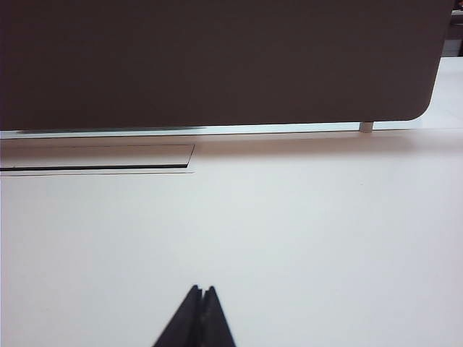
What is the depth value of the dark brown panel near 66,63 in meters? About 0.559 m
